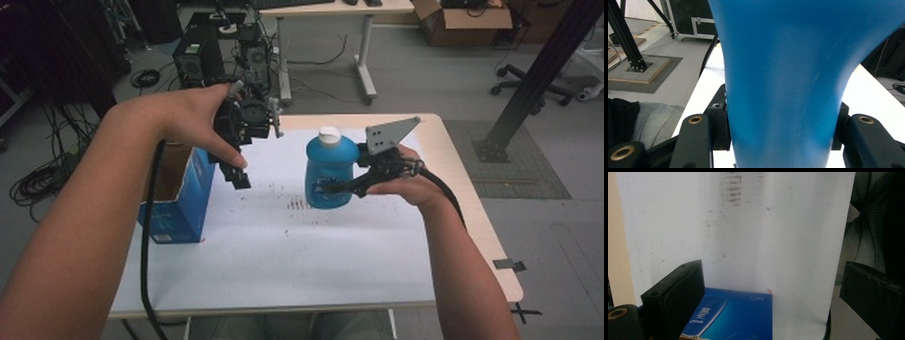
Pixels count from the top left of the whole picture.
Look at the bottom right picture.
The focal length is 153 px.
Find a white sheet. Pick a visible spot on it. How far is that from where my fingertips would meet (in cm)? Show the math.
Where the fingertips would meet: pixel (769, 266), depth ≈ 11.4 cm
White sheet: pixel (776, 235), depth ≈ 33.1 cm
Ahead = object depth - fingertip depth = 33.1 - 11.4 = 21.7 cm
Right of the fingertips ≈ 3.3 cm
Down from the fingertips ≈ -5.3 cm
Total distance = √(ahead² + right² + down²) = √(21.7² + 3.3² + (-5.3)²) = 22.6 cm
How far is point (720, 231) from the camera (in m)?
0.34
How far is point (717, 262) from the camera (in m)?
0.36
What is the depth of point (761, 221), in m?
0.33
